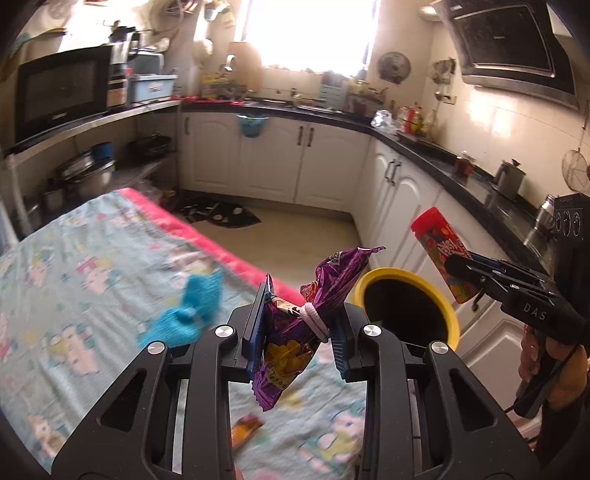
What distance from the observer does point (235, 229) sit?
4.700 feet

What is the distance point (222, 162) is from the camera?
1.436 metres

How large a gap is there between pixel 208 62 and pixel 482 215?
2.068 m

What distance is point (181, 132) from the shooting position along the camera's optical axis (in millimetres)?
1298

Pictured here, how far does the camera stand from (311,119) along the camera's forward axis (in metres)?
1.270

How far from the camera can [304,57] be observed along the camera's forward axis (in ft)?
4.898

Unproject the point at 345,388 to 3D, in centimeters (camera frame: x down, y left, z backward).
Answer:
(19.7, -6.5, -23.8)

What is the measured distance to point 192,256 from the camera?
379 millimetres

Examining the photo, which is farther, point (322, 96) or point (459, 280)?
point (322, 96)

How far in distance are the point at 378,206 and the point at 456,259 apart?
108.1cm

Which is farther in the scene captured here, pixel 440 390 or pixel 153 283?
pixel 153 283

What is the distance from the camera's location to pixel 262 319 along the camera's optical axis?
8.8cm

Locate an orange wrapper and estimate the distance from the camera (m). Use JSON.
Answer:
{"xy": [246, 425], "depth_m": 0.177}

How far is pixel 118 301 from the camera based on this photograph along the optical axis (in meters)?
0.266

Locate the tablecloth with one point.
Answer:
[92,295]

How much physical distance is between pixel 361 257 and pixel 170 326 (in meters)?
0.246

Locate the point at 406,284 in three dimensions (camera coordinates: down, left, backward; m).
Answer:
(0.124, -0.286, -0.520)

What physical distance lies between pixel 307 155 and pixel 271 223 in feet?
1.696

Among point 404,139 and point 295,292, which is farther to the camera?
point 404,139
